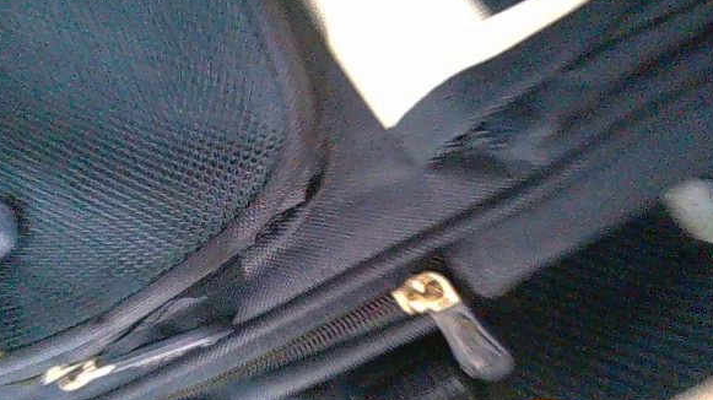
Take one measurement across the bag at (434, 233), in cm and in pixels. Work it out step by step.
Real size ~ 17.3 cm
Edges: (17, 233), (682, 233)
Size in the image = 682 - 17 = 665 px
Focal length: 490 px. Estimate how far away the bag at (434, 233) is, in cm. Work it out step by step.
Distance from the camera = focal length * real size / size in the image = 490 * 17.3 / 665 = 12.7 cm
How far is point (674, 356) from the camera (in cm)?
12.5
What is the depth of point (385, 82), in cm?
11.3
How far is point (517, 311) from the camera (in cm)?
13.3
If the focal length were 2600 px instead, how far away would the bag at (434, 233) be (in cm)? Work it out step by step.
Distance from the camera = focal length * real size / size in the image = 2600 * 17.3 / 665 = 67.6 cm
